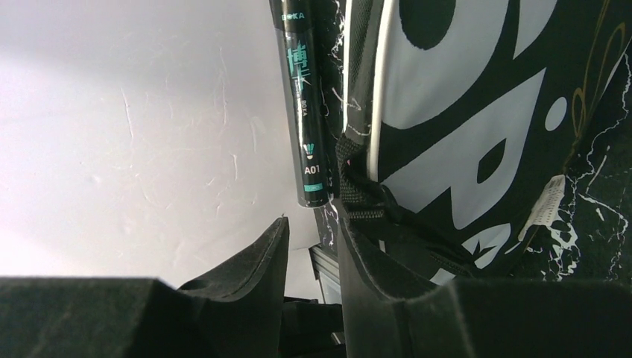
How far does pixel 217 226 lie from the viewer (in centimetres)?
74.3

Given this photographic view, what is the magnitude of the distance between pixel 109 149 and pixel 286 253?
25.05 inches

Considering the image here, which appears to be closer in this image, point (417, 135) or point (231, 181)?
point (417, 135)

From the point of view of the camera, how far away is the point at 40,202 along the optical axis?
582 millimetres

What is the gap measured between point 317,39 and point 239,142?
304mm

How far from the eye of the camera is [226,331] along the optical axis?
53 mm

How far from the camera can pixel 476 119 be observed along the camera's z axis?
0.488 ft

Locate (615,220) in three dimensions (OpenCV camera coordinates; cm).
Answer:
(24.3, 3.1, 25.9)

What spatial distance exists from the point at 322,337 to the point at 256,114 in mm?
594

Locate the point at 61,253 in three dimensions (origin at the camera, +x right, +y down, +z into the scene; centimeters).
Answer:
(-48.6, 13.6, 60.6)

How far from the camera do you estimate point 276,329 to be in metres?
0.103

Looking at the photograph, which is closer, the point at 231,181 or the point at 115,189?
the point at 115,189

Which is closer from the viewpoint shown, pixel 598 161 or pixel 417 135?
pixel 417 135

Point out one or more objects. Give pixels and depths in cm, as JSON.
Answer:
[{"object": "bag", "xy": [462, 112], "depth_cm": 14.2}]

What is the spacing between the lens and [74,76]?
582 mm

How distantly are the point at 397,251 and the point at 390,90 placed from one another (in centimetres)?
7.9

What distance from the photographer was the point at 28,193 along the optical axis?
1.879ft

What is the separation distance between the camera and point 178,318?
0.039 meters
